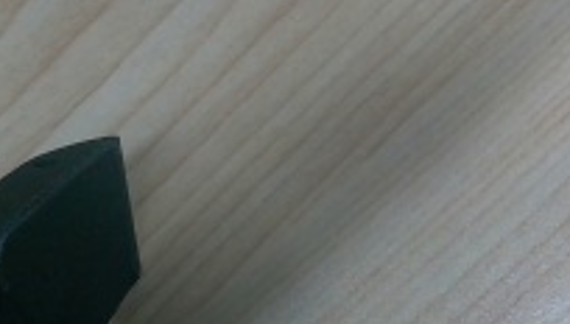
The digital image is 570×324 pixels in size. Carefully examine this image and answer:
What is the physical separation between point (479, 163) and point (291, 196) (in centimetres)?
3.2

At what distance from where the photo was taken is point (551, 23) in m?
0.109

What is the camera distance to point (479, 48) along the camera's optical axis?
10.9cm

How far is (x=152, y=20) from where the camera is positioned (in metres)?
0.122

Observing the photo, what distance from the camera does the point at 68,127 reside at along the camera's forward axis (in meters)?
0.115

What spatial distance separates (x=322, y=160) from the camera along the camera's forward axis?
0.344 ft

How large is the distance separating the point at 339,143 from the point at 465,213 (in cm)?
2.5

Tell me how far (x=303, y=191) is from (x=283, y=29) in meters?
0.034

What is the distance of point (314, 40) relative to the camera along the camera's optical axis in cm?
11.5

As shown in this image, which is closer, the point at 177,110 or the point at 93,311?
the point at 93,311

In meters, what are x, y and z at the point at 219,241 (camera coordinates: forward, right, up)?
(0.102, -0.010, -0.013)

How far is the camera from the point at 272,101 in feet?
0.364

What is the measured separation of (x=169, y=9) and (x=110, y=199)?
5.2 cm

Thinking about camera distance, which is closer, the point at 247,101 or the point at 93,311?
the point at 93,311

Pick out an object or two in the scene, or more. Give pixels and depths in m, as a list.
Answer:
- table (373,32): 0.114 m

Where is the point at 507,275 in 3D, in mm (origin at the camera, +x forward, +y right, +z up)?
(92, 35, -18)

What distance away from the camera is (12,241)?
66 mm
